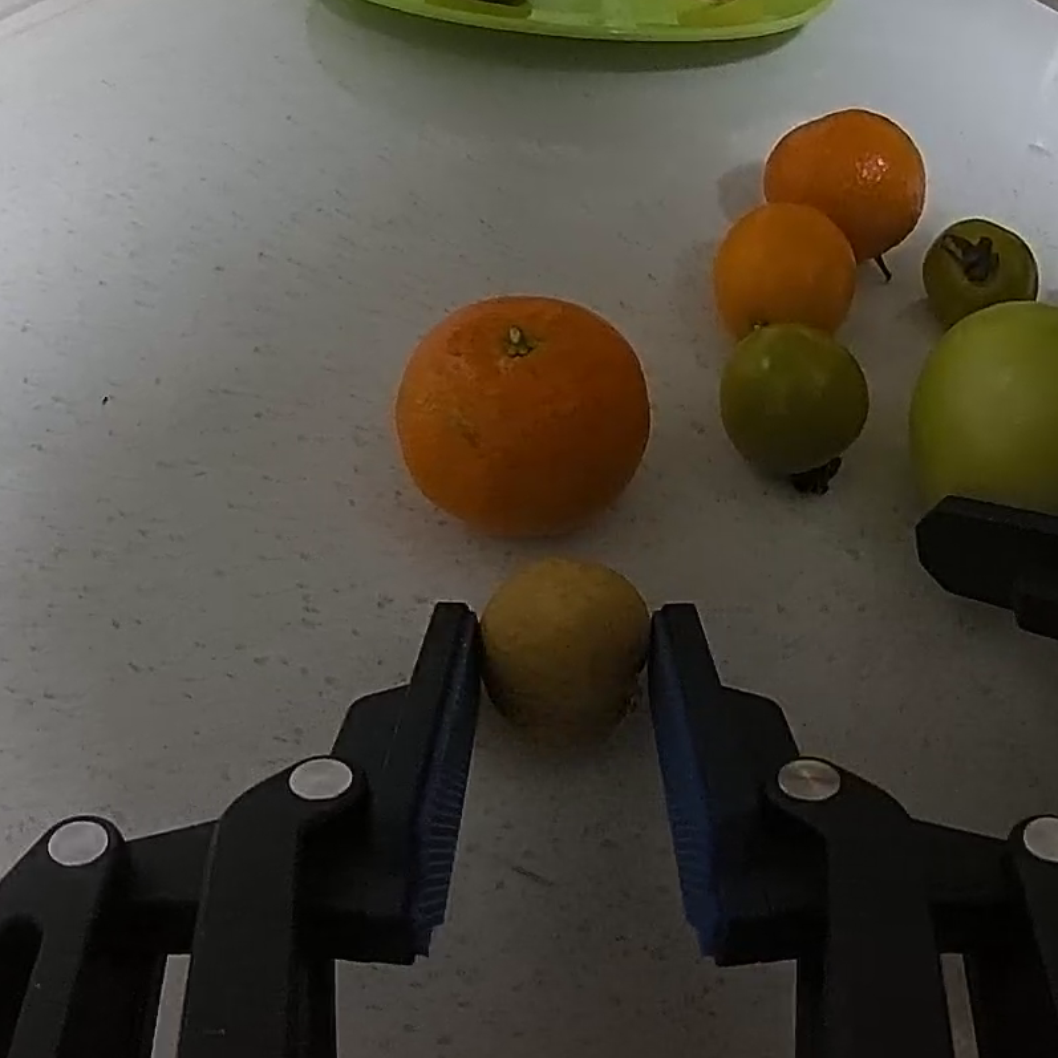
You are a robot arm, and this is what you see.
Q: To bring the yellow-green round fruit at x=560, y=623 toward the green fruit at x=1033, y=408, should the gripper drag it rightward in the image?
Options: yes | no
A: yes
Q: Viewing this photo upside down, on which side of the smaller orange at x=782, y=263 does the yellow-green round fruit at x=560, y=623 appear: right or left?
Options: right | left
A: right
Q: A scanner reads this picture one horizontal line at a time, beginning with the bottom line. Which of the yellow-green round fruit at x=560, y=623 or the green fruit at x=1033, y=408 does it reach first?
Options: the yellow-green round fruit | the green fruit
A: the yellow-green round fruit
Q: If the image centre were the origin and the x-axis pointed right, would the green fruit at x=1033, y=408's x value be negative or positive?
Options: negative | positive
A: positive
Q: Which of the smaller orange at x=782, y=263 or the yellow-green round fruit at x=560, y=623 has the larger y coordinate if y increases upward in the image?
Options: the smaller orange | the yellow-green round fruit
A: the smaller orange
